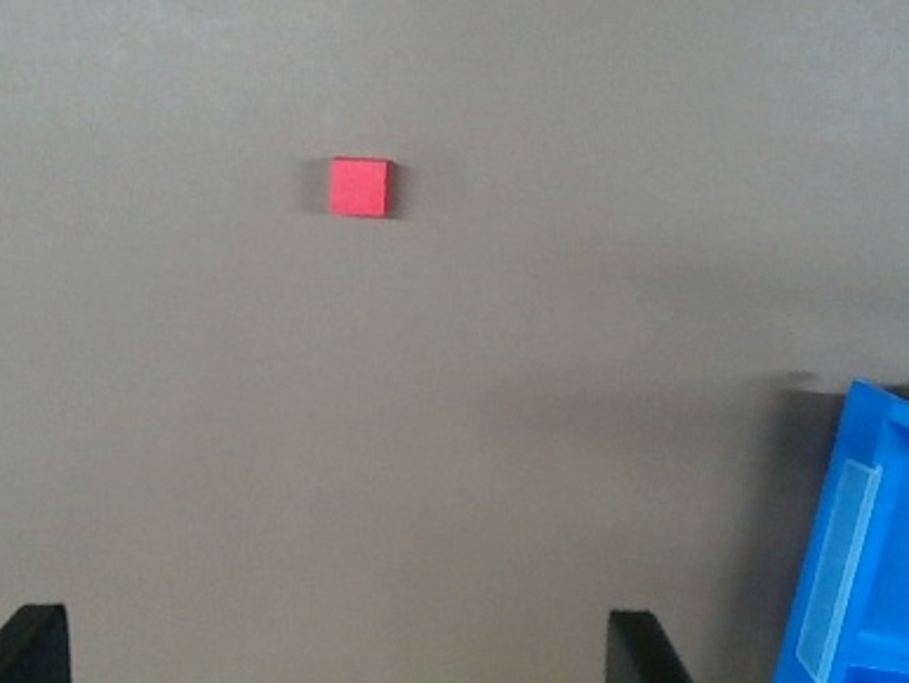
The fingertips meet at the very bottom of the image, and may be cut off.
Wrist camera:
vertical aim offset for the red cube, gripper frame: Up: 4.4 inches
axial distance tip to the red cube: 16.6 inches
